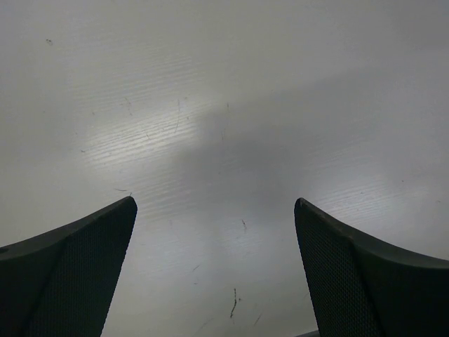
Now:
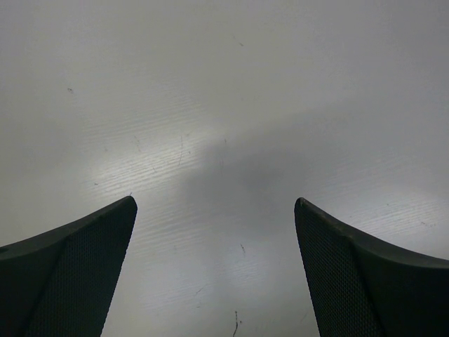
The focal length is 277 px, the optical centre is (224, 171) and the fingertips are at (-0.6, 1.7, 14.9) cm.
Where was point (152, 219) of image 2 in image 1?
[147, 191]
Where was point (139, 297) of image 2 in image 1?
[133, 273]
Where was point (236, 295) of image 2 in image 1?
[235, 273]
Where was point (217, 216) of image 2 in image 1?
[217, 190]
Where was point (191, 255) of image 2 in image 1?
[189, 230]
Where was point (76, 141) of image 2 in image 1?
[58, 102]
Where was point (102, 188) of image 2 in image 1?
[90, 156]
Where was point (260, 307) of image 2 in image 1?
[260, 284]
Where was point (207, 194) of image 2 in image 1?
[206, 166]
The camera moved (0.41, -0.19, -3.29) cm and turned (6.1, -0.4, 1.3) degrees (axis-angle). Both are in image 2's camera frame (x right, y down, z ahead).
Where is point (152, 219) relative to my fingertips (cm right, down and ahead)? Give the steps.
In image 1: (147, 191)
Lens distortion: small
Without the rotation = (147, 191) rotated by (-6.1, 0.4, -1.3) degrees = (149, 223)
Disparity in y = 223 - 219 = 4 px, too small to triangulate
Estimated depth ≈ 34.0 cm
Right of the camera = (x - centre x) · depth / focal length = (152 - 224) · 34.0 / 277 = -8.8 cm
Down from the camera = (y - centre y) · depth / focal length = (219 - 171) · 34.0 / 277 = 5.9 cm
From the fingertips = (right, down, depth) - fingertips = (-8.8, 5.9, 34.0) - (-0.6, 1.7, 14.9) = (-8.2, 4.2, 19.1) cm
Between the fingers? no
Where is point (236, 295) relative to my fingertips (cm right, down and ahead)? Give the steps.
In image 1: (235, 273)
Lens distortion: small, but there's too little parallax to triangulate reliably
Estimated depth ≈ 35.1 cm
Right of the camera ≈ 1.5 cm
Down from the camera ≈ 15.9 cm
From the fingertips = (right, down, depth) - fingertips = (1.5, 15.9, 35.1) - (-0.6, 1.7, 14.9) = (2.1, 14.2, 20.2) cm
Between the fingers? no
